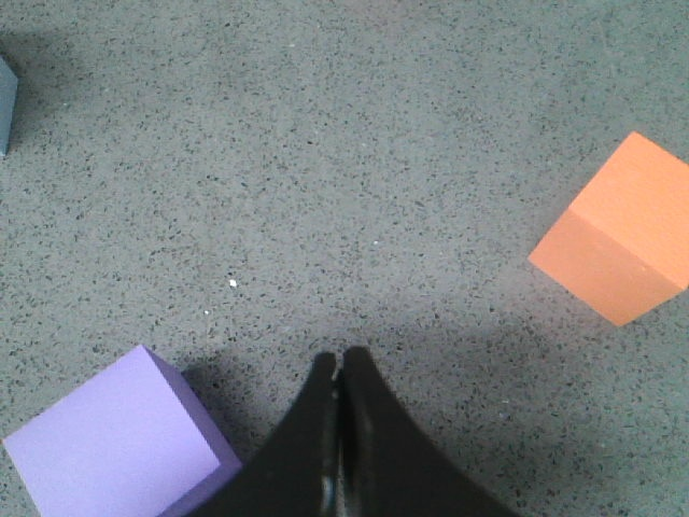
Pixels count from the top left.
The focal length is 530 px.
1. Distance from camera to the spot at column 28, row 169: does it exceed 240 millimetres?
yes
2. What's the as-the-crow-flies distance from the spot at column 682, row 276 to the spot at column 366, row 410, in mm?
Best guess: 208 millimetres.
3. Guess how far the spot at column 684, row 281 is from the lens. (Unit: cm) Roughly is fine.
Estimated at 23 centimetres.
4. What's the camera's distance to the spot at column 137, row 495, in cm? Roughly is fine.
The camera is 20 centimetres from the spot at column 137, row 495.
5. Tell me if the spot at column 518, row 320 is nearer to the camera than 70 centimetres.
yes
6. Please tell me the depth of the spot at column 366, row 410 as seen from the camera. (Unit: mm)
I'd estimate 83 millimetres.
